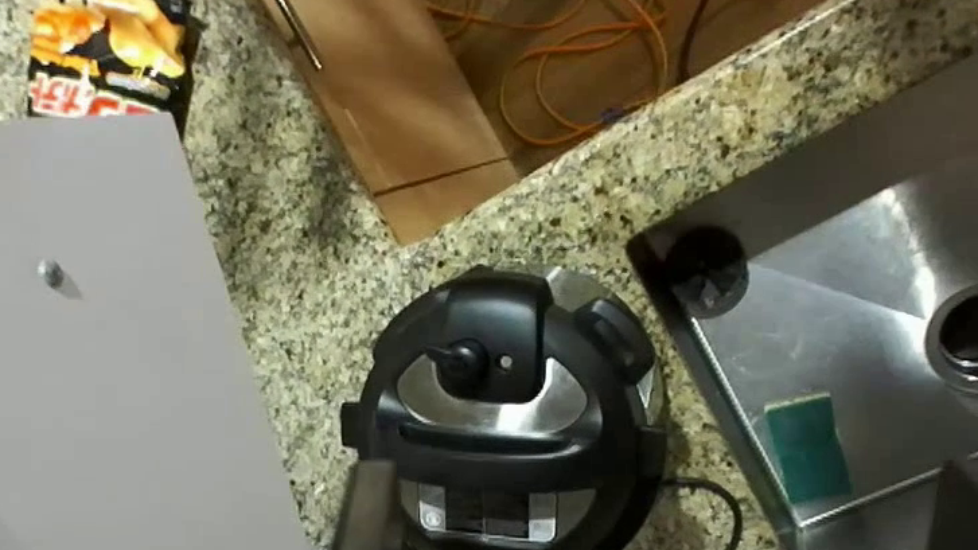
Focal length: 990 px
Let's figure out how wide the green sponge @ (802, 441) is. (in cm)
7.5 centimeters
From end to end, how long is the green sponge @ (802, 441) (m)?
0.117 meters
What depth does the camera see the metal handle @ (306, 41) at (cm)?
102.7 centimeters
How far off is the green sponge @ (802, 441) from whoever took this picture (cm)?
108.5 centimeters
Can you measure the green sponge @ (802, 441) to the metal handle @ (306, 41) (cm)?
68.3 centimeters
